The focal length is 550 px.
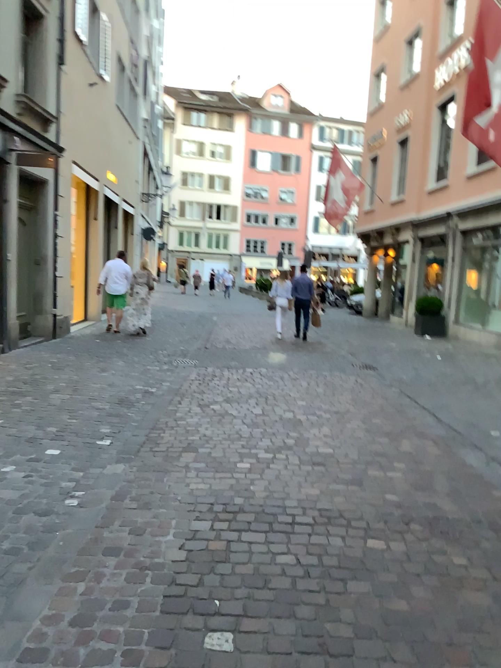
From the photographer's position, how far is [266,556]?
2668 millimetres

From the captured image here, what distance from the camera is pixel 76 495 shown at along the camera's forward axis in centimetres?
333

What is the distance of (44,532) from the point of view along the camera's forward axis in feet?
9.43

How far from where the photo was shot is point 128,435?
4543 millimetres

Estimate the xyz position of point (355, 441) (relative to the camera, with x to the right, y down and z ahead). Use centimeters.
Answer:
(90, 98, 474)

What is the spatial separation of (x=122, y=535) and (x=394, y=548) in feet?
4.57

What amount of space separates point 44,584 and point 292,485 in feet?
5.51

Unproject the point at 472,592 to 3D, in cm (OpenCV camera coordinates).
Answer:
(99, 118, 246)

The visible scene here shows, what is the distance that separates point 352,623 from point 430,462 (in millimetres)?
2363

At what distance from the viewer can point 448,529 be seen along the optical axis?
3.10m

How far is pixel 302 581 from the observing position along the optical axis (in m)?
2.45

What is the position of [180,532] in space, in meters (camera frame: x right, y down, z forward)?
(-0.36, 1.07, 2.88)

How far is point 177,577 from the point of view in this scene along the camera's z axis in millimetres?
2453

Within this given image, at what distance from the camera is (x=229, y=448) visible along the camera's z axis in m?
4.34

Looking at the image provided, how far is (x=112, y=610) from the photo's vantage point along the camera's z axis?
219 cm
